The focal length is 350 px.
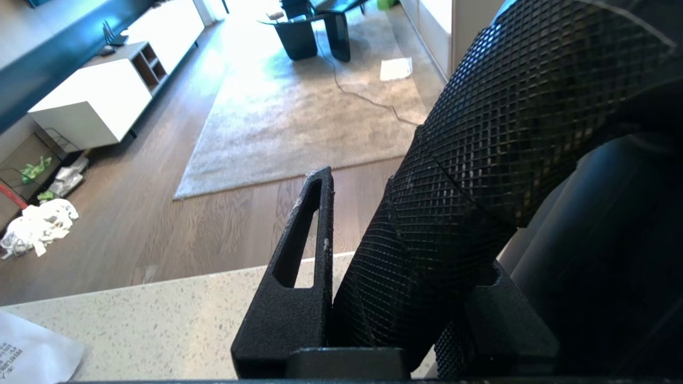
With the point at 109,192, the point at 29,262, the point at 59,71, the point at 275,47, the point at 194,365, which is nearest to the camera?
the point at 194,365

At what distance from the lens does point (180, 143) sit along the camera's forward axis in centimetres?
234.3

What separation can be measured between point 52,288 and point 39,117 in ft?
3.996

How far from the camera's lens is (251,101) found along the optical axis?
100.41 inches

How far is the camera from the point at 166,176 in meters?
2.091

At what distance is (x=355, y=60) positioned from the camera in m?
2.648

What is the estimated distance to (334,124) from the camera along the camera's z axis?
6.863 feet

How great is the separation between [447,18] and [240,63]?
2125mm

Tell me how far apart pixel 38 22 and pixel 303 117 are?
1.931 meters

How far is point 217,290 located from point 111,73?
256.8 centimetres

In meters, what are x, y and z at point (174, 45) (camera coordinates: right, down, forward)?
(-1.492, -1.348, 3.062)

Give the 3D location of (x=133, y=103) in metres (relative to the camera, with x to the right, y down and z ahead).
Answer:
(-1.486, -0.659, 2.444)

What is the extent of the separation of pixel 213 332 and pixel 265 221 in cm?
137.7

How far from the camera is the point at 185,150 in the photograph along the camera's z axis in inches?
88.66

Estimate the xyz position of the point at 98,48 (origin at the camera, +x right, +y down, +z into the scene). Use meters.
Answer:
(-1.978, -1.202, 2.774)

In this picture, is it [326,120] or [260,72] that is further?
[260,72]

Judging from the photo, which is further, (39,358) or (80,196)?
(80,196)

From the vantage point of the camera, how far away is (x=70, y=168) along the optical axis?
2.263 metres

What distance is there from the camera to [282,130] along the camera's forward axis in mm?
2183

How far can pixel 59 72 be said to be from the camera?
7.959ft

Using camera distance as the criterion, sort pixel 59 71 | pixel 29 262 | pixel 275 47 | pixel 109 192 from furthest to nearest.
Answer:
1. pixel 275 47
2. pixel 59 71
3. pixel 109 192
4. pixel 29 262

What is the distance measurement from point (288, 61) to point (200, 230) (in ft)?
5.951
